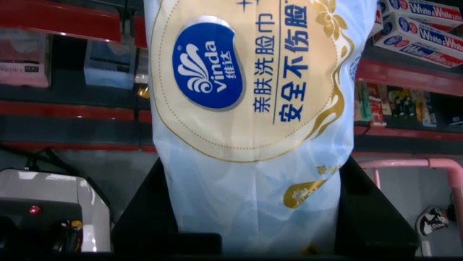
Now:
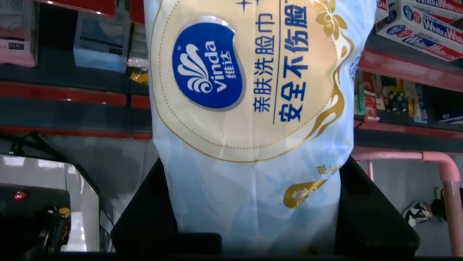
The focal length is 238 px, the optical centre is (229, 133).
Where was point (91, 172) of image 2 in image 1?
[102, 185]
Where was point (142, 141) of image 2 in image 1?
[150, 153]
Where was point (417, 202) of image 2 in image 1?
[432, 208]
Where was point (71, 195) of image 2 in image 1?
[83, 208]
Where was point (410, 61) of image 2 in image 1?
[410, 69]
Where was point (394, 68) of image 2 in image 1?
[394, 77]
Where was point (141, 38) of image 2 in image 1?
[147, 55]
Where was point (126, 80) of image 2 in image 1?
[134, 96]
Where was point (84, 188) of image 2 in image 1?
[95, 201]
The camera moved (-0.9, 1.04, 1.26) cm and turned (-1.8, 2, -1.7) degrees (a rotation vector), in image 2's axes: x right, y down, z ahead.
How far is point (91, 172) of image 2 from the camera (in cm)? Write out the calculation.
In image 1: (102, 185)
Lens distortion: small
Without the rotation = (102, 185) rotated by (1.8, -2, 1.7) degrees = (91, 174)
Parallax in y = 174 - 172 = 2 px, too small to triangulate
Estimated depth ≈ 105.7 cm
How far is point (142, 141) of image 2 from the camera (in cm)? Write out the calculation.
In image 1: (150, 153)
Lens distortion: small
Without the rotation = (150, 153) rotated by (1.8, -2, 1.7) degrees = (140, 143)
Parallax in x = 140 - 142 = -2 px, too small to triangulate
Estimated depth ≈ 112.9 cm
